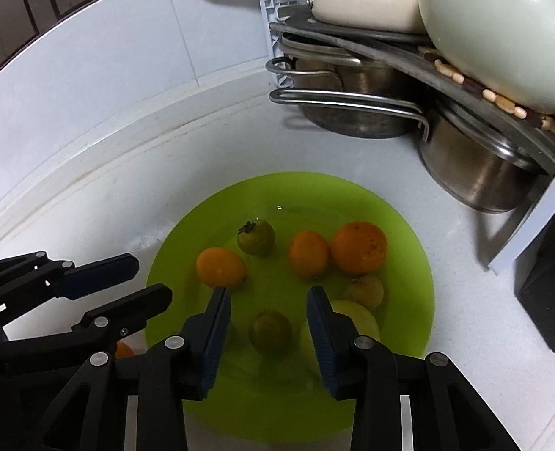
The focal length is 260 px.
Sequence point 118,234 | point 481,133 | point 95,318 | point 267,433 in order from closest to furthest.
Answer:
point 95,318, point 267,433, point 481,133, point 118,234

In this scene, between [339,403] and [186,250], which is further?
[186,250]

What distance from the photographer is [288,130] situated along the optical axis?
12.68 inches

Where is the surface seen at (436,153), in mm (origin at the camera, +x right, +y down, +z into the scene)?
(160, -72, 221)

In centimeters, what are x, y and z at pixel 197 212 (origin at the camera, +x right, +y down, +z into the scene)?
(-7.3, -1.2, 22.9)

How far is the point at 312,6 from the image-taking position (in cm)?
22.3

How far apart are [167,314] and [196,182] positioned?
15.8 cm

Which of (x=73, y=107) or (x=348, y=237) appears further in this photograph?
(x=73, y=107)

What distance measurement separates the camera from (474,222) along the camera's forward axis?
0.675ft

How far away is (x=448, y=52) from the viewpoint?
124 millimetres

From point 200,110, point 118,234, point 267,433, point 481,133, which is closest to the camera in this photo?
point 267,433

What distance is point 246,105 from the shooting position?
0.38 m

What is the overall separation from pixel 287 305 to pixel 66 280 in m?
0.15

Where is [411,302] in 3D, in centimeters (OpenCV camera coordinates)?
(9.3, 5.3, 15.9)

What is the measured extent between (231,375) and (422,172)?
0.27 meters

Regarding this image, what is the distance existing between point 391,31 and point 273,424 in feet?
1.10

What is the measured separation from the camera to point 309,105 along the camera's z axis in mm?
236

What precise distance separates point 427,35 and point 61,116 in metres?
0.48

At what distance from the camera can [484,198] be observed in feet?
0.65

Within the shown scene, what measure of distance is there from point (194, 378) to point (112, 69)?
39.2 cm

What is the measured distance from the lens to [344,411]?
0.405ft

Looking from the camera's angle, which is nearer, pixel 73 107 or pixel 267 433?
pixel 267 433

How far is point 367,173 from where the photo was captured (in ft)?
0.85
